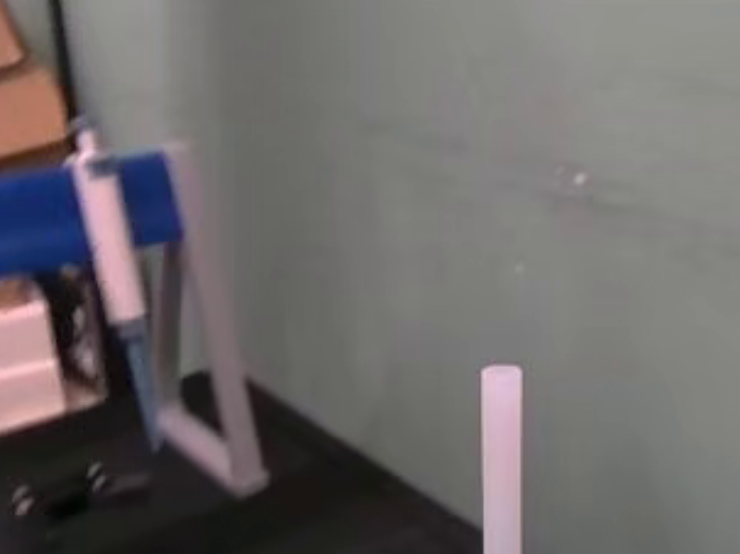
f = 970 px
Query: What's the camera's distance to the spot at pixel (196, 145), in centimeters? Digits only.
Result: 161.7
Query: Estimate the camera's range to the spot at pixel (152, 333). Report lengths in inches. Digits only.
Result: 34.6
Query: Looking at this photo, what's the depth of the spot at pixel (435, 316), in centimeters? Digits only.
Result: 118.2
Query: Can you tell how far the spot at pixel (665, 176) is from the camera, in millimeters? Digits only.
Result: 844
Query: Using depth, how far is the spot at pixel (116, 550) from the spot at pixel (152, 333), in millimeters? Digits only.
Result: 213
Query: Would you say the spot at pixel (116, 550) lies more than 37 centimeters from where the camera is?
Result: Yes
